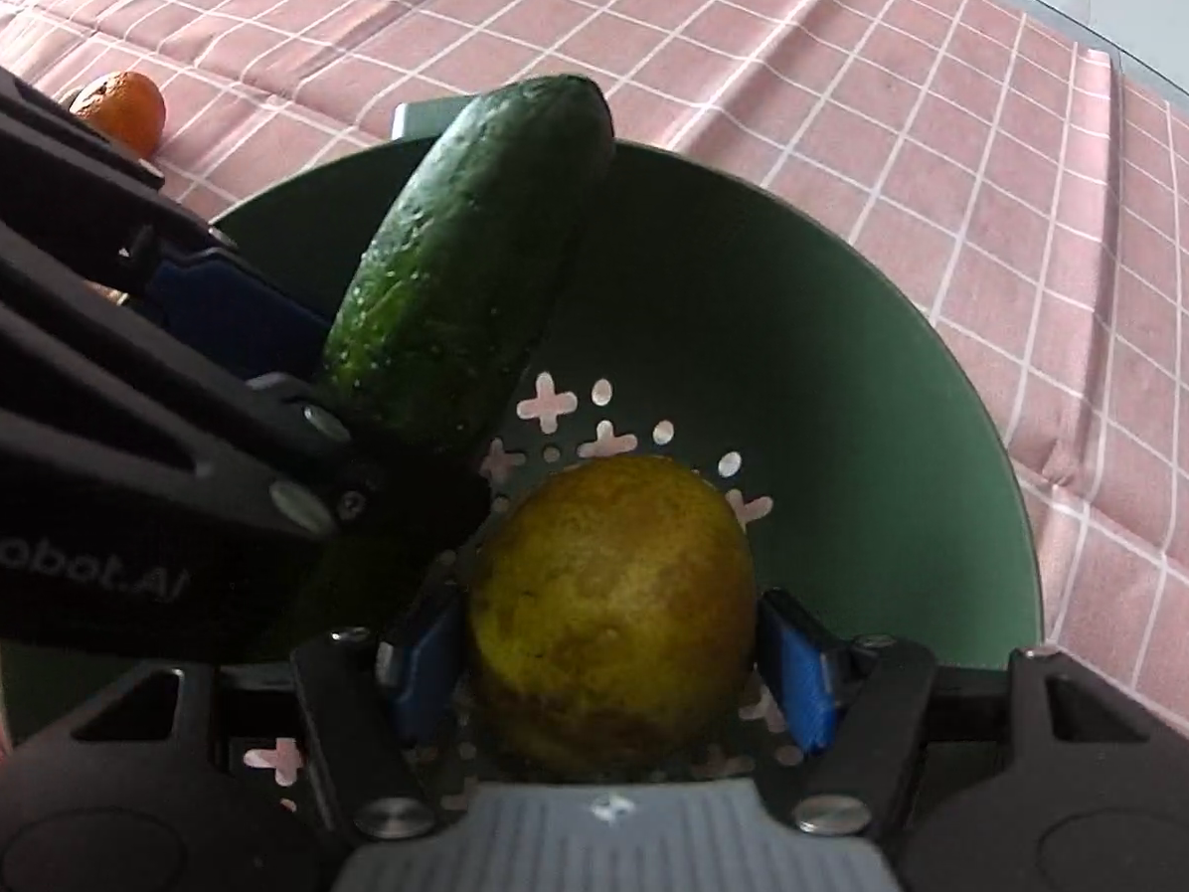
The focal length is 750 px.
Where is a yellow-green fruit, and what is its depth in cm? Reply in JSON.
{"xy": [612, 597], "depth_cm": 11.7}
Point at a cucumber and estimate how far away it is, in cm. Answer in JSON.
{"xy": [452, 291], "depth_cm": 11.7}
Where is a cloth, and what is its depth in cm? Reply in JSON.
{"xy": [1170, 350], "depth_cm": 25.2}
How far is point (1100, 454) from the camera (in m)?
0.223
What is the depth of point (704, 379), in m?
0.189
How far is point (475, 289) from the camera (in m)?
0.118
